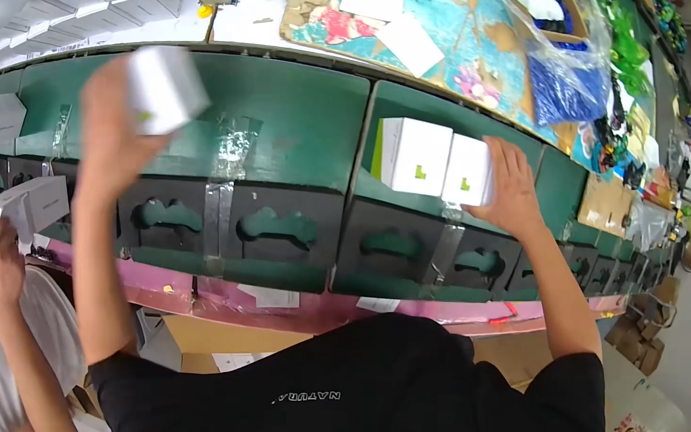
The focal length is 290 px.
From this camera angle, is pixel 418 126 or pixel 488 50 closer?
pixel 418 126

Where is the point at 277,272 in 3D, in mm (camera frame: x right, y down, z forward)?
(-116, 97, 484)

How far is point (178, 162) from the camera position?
1.427 feet

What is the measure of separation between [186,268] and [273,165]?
0.854 ft

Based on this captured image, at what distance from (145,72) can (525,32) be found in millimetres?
623

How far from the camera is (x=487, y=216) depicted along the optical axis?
40.1 cm

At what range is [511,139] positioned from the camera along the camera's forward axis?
0.495 m

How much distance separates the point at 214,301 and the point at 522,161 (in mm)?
682

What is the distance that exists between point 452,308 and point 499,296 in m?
0.166

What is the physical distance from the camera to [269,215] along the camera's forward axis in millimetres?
485

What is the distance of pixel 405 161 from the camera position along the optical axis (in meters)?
0.371

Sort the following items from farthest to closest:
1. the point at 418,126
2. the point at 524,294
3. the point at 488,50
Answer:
the point at 524,294, the point at 488,50, the point at 418,126

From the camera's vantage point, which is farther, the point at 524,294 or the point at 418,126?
the point at 524,294

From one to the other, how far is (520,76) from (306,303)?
67.7 cm

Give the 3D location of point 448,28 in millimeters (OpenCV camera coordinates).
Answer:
(183, -330, 412)

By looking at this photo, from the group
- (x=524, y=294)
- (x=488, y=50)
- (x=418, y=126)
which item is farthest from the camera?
(x=524, y=294)

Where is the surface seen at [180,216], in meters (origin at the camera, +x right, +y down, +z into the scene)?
(-0.276, -0.001, 0.434)

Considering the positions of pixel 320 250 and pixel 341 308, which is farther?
pixel 341 308

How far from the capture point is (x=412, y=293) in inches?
22.50

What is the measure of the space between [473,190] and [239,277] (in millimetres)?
411

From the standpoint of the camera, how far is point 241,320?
643mm

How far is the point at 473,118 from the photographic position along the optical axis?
0.486 m

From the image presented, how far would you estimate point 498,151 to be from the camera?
375 mm
